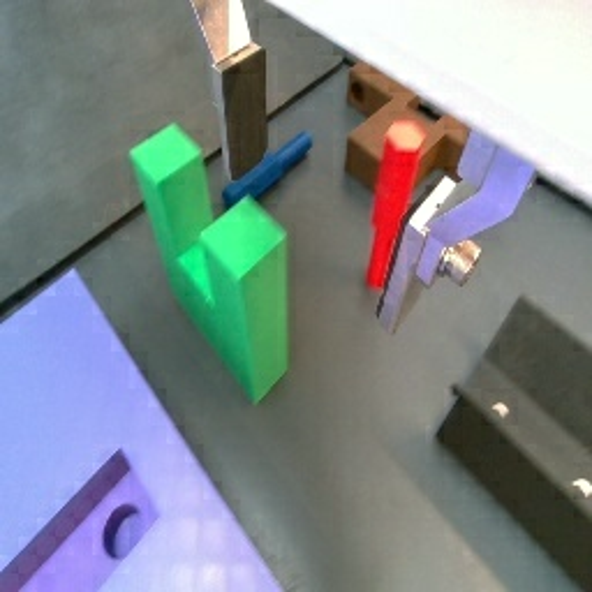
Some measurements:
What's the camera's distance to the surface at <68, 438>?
6.9 in.
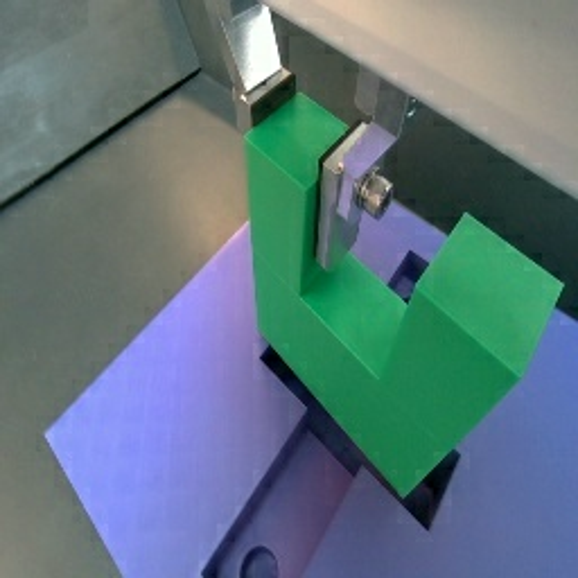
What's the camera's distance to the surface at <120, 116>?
15.5 in.
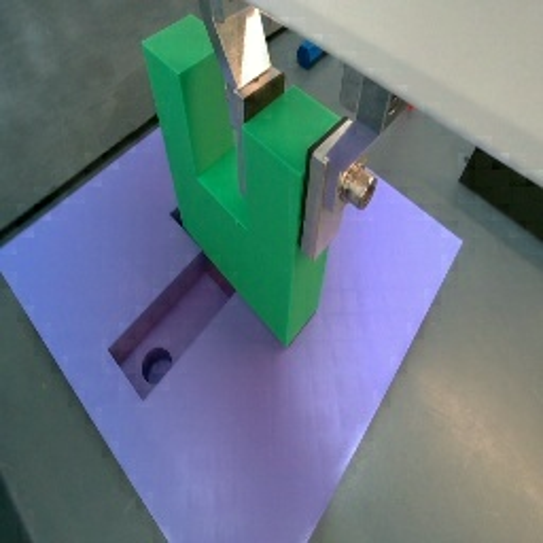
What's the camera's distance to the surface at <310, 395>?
7.3 in.
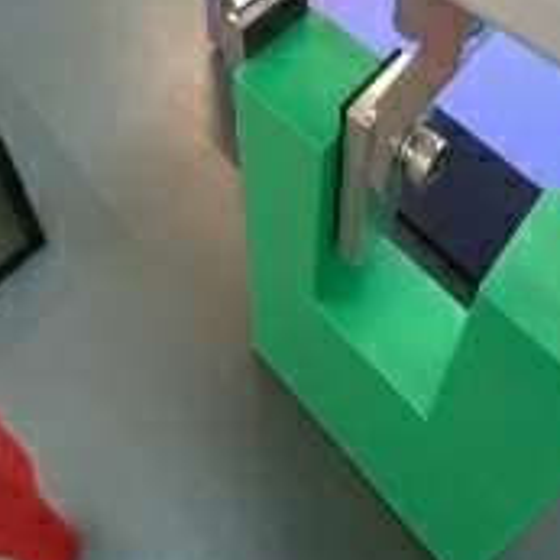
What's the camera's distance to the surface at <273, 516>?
7.0 in.
